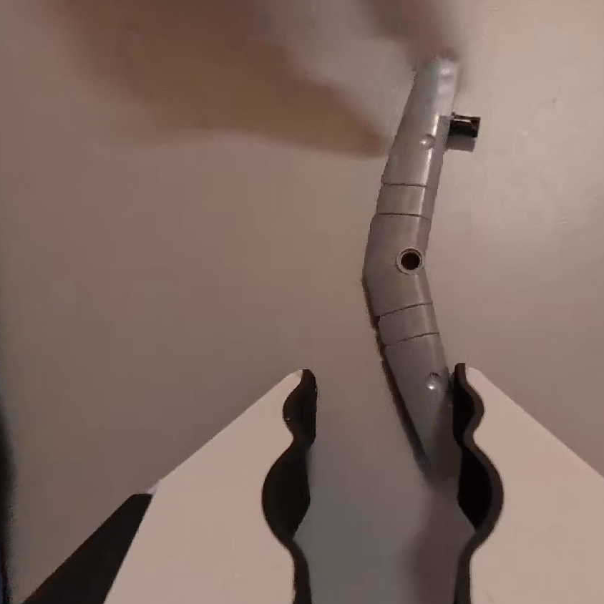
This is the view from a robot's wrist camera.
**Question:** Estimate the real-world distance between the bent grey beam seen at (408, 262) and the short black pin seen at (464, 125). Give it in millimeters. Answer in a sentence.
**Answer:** The direct distance between the bent grey beam seen at (408, 262) and the short black pin seen at (464, 125) works out to 40mm.

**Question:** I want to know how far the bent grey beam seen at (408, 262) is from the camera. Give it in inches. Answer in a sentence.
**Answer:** The depth of the bent grey beam seen at (408, 262) is 6.3in.

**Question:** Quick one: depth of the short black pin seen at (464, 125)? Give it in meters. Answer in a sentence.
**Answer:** From where the picture was taken, the short black pin seen at (464, 125) is about 0.166m away.

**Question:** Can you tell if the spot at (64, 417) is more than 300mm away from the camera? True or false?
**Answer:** False

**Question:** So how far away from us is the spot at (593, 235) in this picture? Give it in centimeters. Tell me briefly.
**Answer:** The camera is separated from the spot at (593, 235) by 15.4cm.

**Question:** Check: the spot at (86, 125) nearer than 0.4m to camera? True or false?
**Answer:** True

